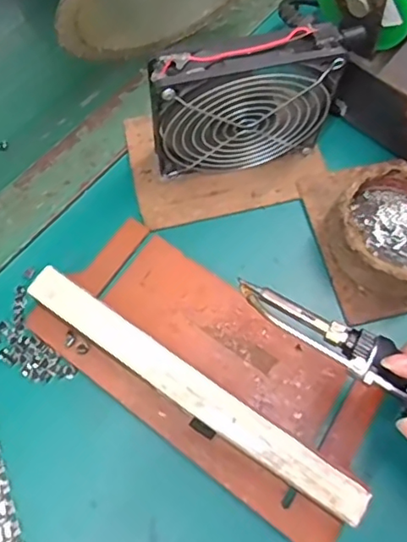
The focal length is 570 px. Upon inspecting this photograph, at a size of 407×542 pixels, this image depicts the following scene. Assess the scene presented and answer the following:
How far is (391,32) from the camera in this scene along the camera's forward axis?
35.3 cm

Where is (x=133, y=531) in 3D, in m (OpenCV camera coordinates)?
(-0.040, 0.139, 0.356)

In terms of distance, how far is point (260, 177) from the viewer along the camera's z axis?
1.399 ft

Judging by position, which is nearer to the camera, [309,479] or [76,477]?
[309,479]

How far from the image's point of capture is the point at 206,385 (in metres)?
0.34

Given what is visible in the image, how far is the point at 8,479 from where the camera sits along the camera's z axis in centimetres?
36.3

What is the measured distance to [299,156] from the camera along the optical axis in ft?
1.40

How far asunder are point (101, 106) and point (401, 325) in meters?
0.28

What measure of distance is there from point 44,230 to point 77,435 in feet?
0.45

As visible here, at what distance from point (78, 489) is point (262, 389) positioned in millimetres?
122

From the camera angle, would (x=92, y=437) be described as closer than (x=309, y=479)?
No

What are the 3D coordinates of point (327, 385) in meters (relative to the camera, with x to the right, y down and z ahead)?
(0.076, 0.066, 0.376)

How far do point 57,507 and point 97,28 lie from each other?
1.036ft

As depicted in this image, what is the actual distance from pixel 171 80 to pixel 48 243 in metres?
0.16

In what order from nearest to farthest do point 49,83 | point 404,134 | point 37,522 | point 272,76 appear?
1. point 272,76
2. point 37,522
3. point 404,134
4. point 49,83

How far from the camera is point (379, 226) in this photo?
41.4 cm

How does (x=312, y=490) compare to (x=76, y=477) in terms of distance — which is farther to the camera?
(x=76, y=477)

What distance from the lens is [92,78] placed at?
18.29 inches

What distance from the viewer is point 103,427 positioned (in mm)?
371

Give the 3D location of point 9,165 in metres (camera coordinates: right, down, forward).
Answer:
(-0.151, -0.083, 0.431)

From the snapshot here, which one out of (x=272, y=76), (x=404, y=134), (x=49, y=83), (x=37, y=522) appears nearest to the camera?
(x=272, y=76)

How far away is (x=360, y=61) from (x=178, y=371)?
24.2 centimetres

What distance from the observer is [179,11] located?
440 millimetres
